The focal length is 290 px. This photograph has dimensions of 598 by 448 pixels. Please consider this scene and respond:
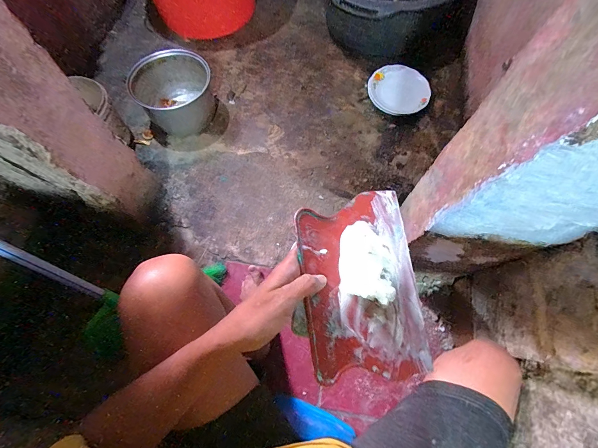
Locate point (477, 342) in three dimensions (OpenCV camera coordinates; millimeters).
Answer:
(345, 230, 569)

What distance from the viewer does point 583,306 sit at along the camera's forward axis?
0.404 meters

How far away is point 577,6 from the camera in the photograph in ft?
0.821

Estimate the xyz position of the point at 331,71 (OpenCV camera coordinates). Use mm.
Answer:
(122, -576, 1111)

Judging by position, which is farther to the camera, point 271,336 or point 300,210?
point 300,210

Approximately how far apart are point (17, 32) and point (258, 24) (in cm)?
104.3

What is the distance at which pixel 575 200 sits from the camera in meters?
0.323

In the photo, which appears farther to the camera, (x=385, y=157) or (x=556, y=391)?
(x=385, y=157)

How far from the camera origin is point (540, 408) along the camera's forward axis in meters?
0.506

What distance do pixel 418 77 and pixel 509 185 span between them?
0.865 metres

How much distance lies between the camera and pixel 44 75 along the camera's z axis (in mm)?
468

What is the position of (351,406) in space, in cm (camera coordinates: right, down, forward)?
(12.3, 43.2, 69.5)

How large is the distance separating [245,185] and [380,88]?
0.599 meters

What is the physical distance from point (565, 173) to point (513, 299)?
35.3 cm

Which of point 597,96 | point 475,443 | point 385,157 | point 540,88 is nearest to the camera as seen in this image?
point 597,96

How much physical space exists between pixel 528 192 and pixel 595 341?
23.1 cm

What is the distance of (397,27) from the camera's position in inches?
42.06

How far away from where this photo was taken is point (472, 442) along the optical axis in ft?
1.441

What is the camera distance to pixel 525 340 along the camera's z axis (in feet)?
1.655

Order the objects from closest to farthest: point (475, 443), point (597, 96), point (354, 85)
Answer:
1. point (597, 96)
2. point (475, 443)
3. point (354, 85)

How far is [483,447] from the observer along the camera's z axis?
0.439 meters

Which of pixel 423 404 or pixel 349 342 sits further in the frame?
pixel 423 404

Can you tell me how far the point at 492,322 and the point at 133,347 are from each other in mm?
643
